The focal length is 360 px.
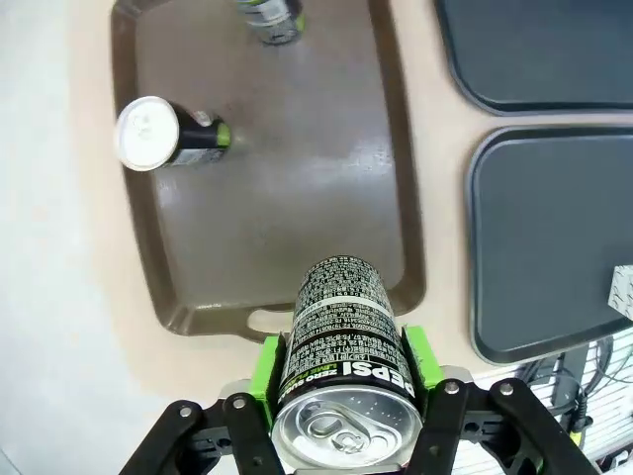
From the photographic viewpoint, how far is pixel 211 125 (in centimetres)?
27.4

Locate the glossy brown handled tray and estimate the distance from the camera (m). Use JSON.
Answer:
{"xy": [297, 218], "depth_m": 0.349}

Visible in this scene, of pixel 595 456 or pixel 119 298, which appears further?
pixel 595 456

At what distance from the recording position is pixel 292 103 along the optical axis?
1.040 feet

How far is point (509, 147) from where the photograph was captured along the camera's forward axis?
0.316 meters

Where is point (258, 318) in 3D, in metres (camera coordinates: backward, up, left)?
(-0.378, -0.067, 0.070)

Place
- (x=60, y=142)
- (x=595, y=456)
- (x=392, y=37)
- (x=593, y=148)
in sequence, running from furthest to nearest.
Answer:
(x=595, y=456)
(x=60, y=142)
(x=593, y=148)
(x=392, y=37)

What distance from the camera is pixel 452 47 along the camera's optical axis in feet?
0.956

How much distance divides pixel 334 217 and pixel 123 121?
21.0cm

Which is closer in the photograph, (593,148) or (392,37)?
(392,37)

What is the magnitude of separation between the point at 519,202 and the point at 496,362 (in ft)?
0.611

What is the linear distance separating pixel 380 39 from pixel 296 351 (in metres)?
0.299

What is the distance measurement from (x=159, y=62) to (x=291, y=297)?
289mm

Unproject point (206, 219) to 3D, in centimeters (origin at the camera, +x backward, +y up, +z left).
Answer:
(-35.4, 3.8, 12.1)

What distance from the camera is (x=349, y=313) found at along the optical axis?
134 millimetres

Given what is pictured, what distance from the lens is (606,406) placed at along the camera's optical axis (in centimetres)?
58.9

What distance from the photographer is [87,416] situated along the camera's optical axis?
0.464 meters

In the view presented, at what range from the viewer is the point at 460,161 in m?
0.326
